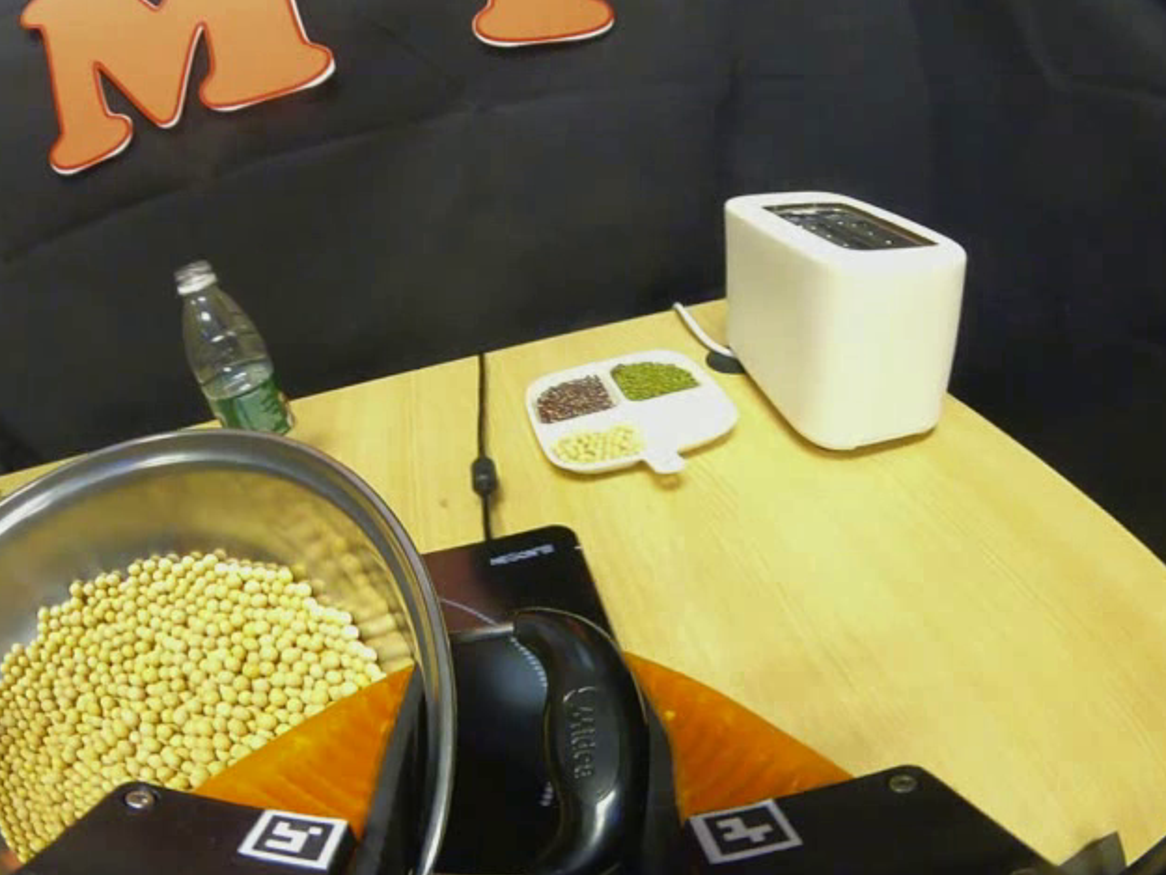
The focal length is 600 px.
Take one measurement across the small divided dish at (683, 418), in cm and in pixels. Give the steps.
Actual size ≈ 17.2 cm
Opposite edges: (527, 412), (735, 412)
Size in pixels = 735 − 527 = 208 px
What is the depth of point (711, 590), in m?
0.308
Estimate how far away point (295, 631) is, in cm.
20.3
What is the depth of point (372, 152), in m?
0.582
